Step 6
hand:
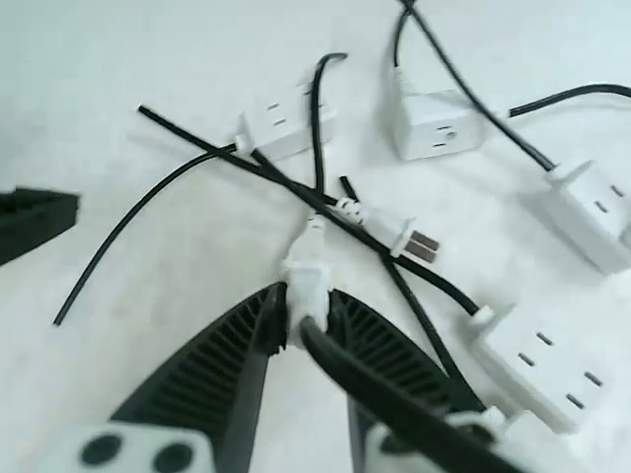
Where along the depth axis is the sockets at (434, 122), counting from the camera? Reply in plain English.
It's about 8.7 inches away.

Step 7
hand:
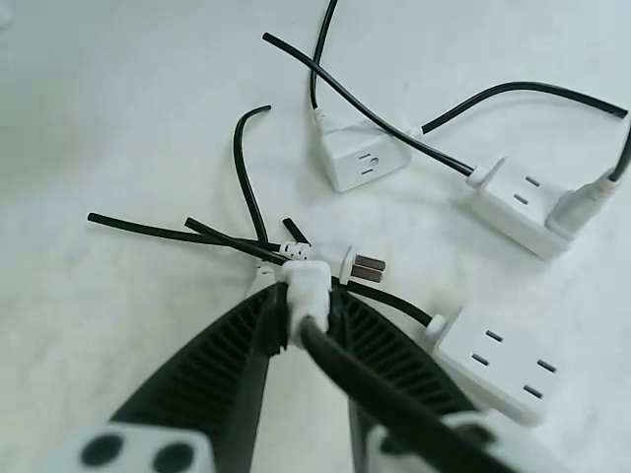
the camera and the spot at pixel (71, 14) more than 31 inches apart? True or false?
False

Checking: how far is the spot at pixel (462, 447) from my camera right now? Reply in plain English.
2.6 inches, roughly.

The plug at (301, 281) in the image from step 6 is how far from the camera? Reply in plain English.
Roughly 5.1 inches.

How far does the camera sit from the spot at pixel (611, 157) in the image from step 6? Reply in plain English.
That's 9.3 inches.

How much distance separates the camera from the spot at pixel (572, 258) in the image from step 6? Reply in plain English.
Around 8.4 inches.

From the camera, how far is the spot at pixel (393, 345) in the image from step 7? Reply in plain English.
Its depth is about 4.1 inches.

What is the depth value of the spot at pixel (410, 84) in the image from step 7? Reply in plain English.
Approximately 11.4 inches.

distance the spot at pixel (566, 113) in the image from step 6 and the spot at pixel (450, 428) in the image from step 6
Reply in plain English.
approx 9.4 inches

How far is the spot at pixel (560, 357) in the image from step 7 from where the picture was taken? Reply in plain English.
That's 7.1 inches.

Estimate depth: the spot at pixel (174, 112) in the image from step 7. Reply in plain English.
It's about 12.6 inches away.

